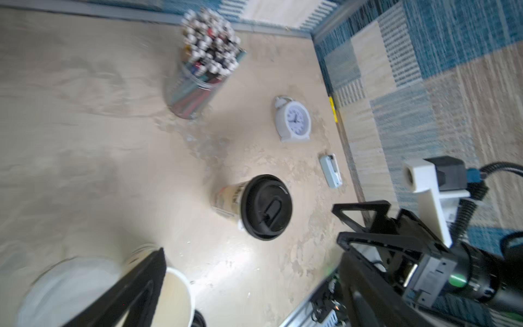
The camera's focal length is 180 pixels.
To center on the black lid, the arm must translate right.
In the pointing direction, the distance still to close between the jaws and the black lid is 13.5 cm.
